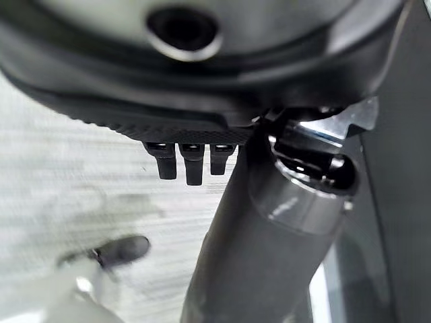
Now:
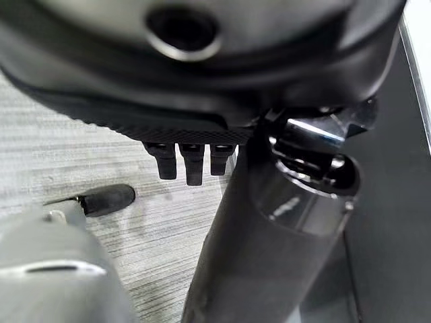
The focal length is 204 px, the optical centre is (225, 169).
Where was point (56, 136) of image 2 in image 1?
hidden
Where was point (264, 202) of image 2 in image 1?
on the gripper
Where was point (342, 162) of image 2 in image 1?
on the gripper
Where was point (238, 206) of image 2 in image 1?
on the gripper
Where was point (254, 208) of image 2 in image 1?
on the gripper
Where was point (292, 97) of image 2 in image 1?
on the gripper
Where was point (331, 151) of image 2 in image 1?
on the gripper
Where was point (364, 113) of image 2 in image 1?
on the gripper
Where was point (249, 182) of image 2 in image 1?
on the gripper
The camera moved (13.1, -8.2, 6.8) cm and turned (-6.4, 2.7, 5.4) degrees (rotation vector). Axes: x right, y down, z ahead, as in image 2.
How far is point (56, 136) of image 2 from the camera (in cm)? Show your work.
In image 1: hidden, so can't triangulate
Depth ≈ 52.8 cm
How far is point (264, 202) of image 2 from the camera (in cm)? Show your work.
In image 1: it moves with the camera, so can't triangulate
Depth ≈ 6.4 cm
